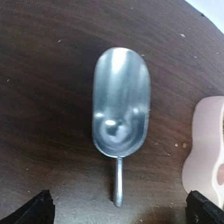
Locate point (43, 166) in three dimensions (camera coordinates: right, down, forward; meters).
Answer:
(-0.077, 0.060, 0.165)

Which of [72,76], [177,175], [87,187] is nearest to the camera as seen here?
[87,187]

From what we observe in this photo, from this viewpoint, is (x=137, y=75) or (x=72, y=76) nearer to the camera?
(x=137, y=75)

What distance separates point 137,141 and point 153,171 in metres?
0.076

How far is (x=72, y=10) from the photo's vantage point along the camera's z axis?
221 mm

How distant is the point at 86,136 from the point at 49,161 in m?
0.052

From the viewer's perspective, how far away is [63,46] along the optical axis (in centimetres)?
20.3

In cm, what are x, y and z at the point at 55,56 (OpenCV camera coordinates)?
(-7.4, -7.2, 19.6)

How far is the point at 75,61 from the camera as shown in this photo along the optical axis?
0.674ft

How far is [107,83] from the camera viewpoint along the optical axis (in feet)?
0.500

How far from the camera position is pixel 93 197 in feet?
0.580

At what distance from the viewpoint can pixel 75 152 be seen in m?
0.181

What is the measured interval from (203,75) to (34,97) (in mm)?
317

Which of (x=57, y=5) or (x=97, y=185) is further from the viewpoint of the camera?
(x=57, y=5)

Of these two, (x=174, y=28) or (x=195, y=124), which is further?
(x=174, y=28)

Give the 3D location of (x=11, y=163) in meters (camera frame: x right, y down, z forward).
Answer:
(-0.112, 0.055, 0.152)

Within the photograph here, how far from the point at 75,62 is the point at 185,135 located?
0.661ft

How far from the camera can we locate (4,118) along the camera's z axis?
0.159 metres

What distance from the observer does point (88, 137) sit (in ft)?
0.626

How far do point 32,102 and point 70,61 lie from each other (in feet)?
0.235

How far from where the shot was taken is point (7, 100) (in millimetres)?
164

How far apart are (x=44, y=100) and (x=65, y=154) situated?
0.222 ft

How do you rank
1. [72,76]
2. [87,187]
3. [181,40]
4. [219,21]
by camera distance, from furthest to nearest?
[219,21]
[181,40]
[72,76]
[87,187]
